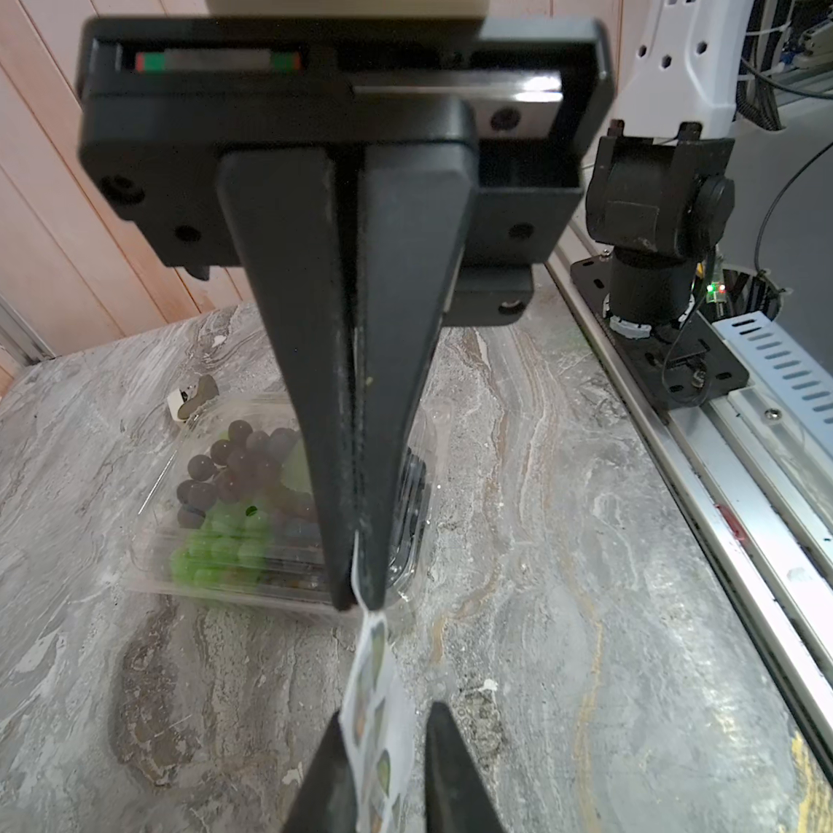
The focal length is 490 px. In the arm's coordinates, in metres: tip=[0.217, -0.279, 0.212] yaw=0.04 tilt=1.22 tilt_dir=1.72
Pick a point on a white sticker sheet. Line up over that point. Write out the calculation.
White sticker sheet: pixel (370, 681)
Where the gripper would land: (391, 725)
Error right in the picture ≈ 0.001 m
Error up in the picture ≈ 0.003 m
Picture right, in the arm's axes = (cos(yaw), sin(yaw)) = (cos(0.04), sin(0.04)) = (0.999, 0.040)
Picture up, in the arm's axes = (-sin(yaw), cos(yaw)) = (-0.040, 0.999)
Move = error right × picture right + error up × picture up = 0.001 × (0.999, 0.040) + 0.003 × (-0.040, 0.999) = (0.001, 0.003) m
Target = tip + move = (0.217, -0.279) + (0.001, 0.003) = (0.218, -0.276) m
Distance to move = √(0.001² + 0.003²) = 0.003 m
Lined up before the move (within 0.02 m)? 0.003 < 0.02, so yes
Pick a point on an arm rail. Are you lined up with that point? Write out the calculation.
Arm rail: pixel (762, 469)
Where the gripper would land: (391, 725)
Error right in the picture ≈ 0.189 m
Error up in the picture ≈ 0.177 m
Picture right, in the arm's axes = (cos(yaw), sin(yaw)) = (cos(0.04), sin(0.04)) = (0.999, 0.040)
Picture up, in the arm's axes = (-sin(yaw), cos(yaw)) = (-0.040, 0.999)
Move = error right × picture right + error up × picture up = 0.189 × (0.999, 0.040) + 0.177 × (-0.040, 0.999) = (0.182, 0.184) m
Target = tip + move = (0.217, -0.279) + (0.182, 0.184) = (0.399, -0.095) m
Distance to move = √(0.182² + 0.184²) = 0.259 m
Lined up (within 0.02 m)? 0.259 ≥ 0.02, so no
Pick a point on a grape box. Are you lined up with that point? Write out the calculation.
Grape box: pixel (233, 516)
Where the gripper would land: (391, 725)
Error right in the picture ≈ -0.148 m
Error up in the picture ≈ 0.159 m
Picture right, in the arm's axes = (cos(yaw), sin(yaw)) = (cos(0.04), sin(0.04)) = (0.999, 0.040)
Picture up, in the arm's axes = (-sin(yaw), cos(yaw)) = (-0.040, 0.999)
Move = error right × picture right + error up × picture up = -0.148 × (0.999, 0.040) + 0.159 × (-0.040, 0.999) = (-0.154, 0.153) m
Target = tip + move = (0.217, -0.279) + (-0.154, 0.153) = (0.063, -0.126) m
Distance to move = √((-0.154)² + 0.153²) = 0.217 m
Lined up (within 0.02 m)? 0.217 ≥ 0.02, so no
